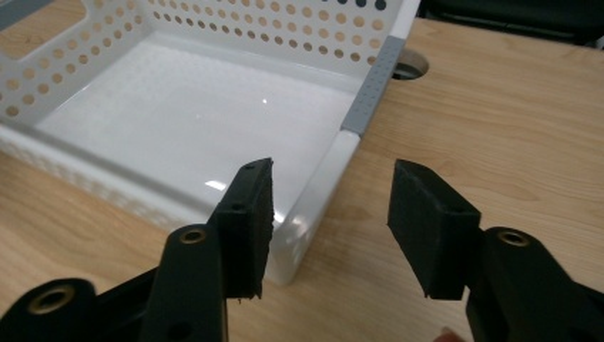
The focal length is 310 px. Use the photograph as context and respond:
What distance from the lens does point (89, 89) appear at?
0.971 ft

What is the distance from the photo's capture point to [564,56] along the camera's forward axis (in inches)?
11.29

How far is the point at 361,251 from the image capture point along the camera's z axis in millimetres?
190

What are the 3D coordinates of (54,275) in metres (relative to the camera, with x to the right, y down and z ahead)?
(-0.154, 0.066, 0.192)

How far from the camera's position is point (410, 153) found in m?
0.23

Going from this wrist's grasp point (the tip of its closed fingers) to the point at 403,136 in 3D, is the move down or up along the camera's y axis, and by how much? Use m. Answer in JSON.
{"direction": "up", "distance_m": 0.034}

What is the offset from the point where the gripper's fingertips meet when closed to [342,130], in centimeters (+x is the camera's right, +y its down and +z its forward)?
(1.0, -2.5, 2.8)

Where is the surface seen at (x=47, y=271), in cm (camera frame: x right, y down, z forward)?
(-16.0, 6.4, 19.4)

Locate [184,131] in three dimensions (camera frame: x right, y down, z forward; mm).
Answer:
(-97, -32, 255)

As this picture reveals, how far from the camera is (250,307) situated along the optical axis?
0.17m

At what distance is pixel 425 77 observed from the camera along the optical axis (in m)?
0.28

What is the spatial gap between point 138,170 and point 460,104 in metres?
0.27

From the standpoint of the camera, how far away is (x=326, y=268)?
0.607ft

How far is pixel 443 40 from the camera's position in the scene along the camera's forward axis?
0.31 meters

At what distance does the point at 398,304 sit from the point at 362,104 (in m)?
0.11

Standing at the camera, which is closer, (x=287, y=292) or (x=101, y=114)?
(x=287, y=292)

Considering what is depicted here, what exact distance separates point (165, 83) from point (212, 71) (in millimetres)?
45

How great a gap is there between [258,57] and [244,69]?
0.065ft

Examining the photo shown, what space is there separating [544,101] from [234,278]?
0.965 feet

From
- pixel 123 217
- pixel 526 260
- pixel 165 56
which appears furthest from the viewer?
pixel 165 56

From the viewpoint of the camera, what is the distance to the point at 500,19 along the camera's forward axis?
2.364 feet

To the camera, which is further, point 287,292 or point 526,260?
point 287,292

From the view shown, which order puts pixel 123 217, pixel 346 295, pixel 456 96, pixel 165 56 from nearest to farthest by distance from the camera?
pixel 346 295 → pixel 123 217 → pixel 456 96 → pixel 165 56

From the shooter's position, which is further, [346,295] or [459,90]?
[459,90]

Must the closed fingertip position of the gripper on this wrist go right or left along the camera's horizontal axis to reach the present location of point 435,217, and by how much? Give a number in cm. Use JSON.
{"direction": "right", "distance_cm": 2.3}

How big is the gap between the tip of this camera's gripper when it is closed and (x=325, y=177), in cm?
1.7
